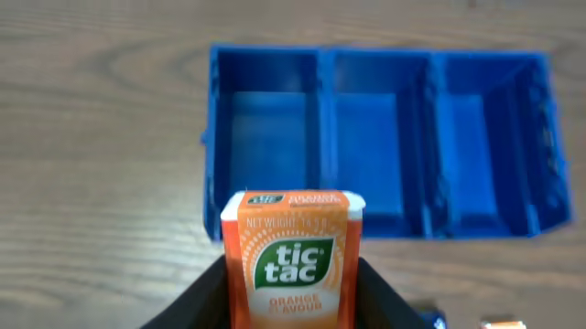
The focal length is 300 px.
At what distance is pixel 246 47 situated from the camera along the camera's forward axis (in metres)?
0.252

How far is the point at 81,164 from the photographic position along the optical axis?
307 millimetres

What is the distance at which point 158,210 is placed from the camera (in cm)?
30.4

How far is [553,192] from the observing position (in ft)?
0.812

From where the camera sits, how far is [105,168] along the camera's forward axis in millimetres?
308

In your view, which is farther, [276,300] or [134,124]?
[134,124]

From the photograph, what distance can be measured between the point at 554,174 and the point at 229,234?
0.296 meters

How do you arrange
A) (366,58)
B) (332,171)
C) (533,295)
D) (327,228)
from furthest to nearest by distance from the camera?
(533,295), (366,58), (332,171), (327,228)

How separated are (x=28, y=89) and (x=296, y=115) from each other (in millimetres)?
292

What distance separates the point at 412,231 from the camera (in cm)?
28.7

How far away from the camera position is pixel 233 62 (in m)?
0.269

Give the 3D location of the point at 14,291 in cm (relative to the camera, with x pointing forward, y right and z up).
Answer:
(28.1, -25.9, -12.0)

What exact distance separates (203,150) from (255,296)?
0.261 m

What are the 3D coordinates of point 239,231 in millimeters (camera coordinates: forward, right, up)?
(72, -11, -16)

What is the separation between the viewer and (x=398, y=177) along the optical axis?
32.2 centimetres

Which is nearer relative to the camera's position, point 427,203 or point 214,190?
point 214,190

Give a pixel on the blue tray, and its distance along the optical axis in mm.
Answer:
(385, 227), 295 mm

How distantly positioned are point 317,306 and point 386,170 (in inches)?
10.58
